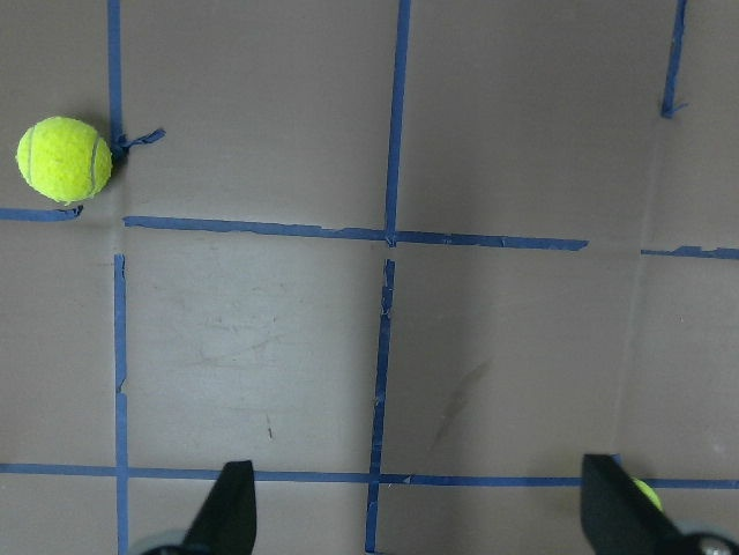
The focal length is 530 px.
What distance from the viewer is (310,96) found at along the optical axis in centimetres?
45.9

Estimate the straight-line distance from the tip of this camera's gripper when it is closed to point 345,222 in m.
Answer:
0.338

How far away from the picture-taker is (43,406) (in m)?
0.491

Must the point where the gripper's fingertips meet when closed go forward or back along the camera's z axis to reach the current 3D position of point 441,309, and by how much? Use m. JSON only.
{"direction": "forward", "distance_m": 0.338}

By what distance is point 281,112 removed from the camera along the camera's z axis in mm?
460

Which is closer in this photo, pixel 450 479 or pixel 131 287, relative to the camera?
pixel 131 287

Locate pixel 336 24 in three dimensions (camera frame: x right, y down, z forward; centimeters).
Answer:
(-3.2, -21.2, 45.0)

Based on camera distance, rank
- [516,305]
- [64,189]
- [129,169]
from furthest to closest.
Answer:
[516,305] > [129,169] > [64,189]

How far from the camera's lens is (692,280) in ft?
1.670

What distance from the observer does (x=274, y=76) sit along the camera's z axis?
0.454m

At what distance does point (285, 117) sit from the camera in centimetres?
46.1

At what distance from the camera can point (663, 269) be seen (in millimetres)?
506

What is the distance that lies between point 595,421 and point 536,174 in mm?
251

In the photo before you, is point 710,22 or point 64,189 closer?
point 64,189

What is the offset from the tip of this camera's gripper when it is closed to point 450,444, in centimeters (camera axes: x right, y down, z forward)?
(6.3, 10.6, 36.2)

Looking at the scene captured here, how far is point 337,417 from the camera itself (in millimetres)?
511

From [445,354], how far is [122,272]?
302 mm

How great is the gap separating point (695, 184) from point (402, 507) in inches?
16.37

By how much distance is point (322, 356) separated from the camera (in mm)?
500

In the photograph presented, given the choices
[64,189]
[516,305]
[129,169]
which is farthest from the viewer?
[516,305]

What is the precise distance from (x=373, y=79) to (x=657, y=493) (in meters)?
0.496

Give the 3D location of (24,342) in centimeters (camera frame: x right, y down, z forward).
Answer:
(-31.5, 6.0, 48.0)

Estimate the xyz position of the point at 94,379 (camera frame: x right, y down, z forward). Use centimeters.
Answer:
(-25.8, 9.5, 49.0)

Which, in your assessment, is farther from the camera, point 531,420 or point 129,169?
point 531,420

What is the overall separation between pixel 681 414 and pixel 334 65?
1.552 feet

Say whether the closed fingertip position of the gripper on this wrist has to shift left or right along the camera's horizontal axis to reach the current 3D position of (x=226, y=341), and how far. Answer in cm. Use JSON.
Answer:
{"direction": "left", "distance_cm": 14.8}

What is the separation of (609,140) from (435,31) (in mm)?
183
